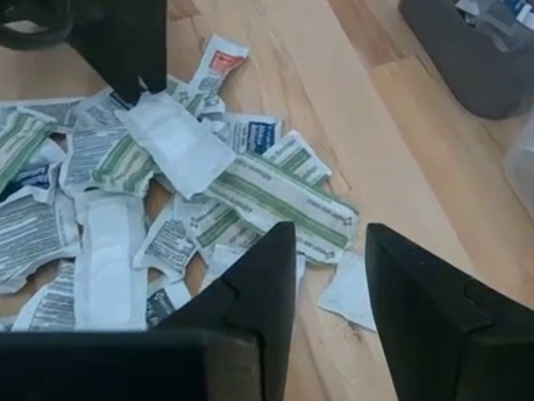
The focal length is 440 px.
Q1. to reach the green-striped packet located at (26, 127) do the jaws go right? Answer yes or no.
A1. no

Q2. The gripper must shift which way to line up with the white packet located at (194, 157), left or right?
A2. left

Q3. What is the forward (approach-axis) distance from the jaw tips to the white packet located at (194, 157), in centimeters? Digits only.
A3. 13.5

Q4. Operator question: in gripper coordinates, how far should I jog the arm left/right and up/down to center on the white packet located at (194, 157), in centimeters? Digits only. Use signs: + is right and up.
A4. (-6.3, -2.6)

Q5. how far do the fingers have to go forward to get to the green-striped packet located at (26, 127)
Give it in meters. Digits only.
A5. 0.152

